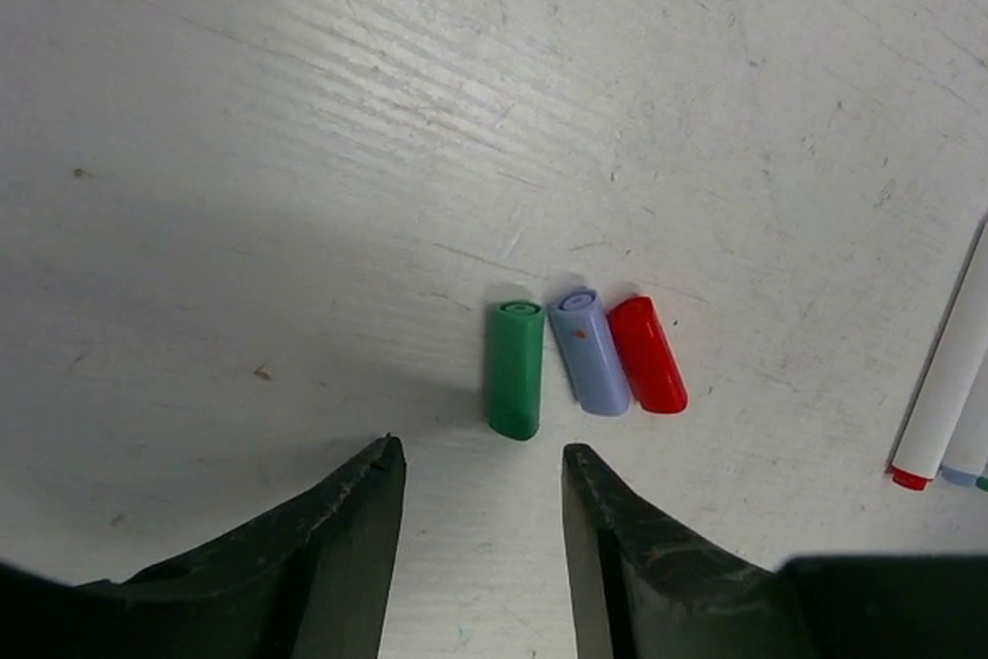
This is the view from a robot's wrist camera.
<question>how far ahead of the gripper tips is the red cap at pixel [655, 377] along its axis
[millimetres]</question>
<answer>approximately 24 mm</answer>
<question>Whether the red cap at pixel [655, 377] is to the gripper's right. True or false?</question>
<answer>true</answer>
